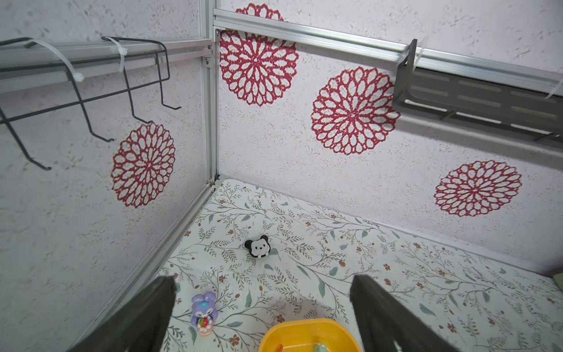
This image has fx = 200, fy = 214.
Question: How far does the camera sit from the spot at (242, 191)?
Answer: Close to 60.6 cm.

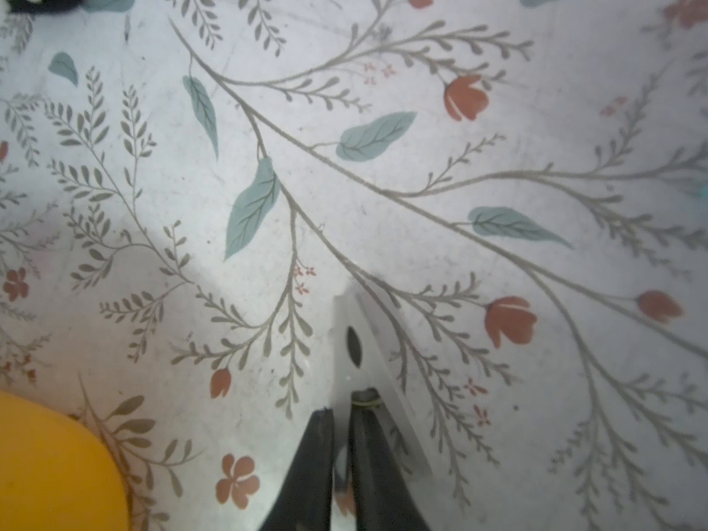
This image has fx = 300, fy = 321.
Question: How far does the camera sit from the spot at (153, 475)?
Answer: Close to 10.8 cm.

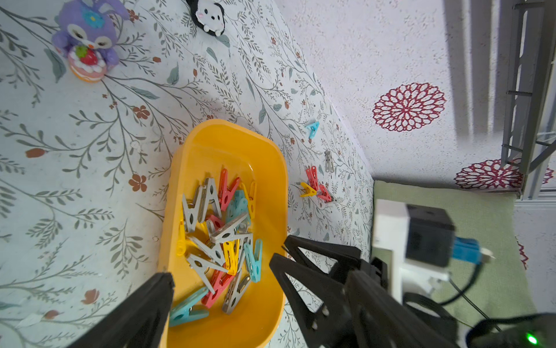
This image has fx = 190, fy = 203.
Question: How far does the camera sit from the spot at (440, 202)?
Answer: Close to 67.0 cm.

